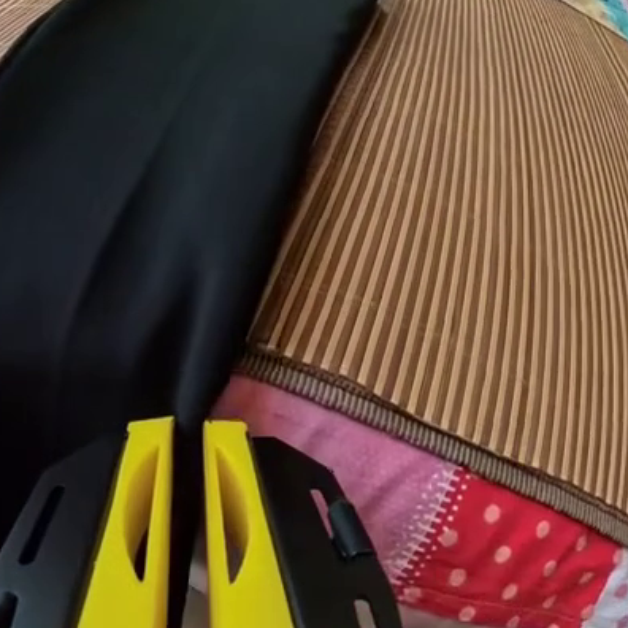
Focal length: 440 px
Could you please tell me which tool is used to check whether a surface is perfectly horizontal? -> A spirit level
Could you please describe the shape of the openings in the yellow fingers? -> Elongated, with curved sides
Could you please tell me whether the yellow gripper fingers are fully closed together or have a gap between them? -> The yellow gripper fingers have a gap between them.
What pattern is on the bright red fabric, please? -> Pale polka dots
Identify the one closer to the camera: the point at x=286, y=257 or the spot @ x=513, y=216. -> point at x=286, y=257
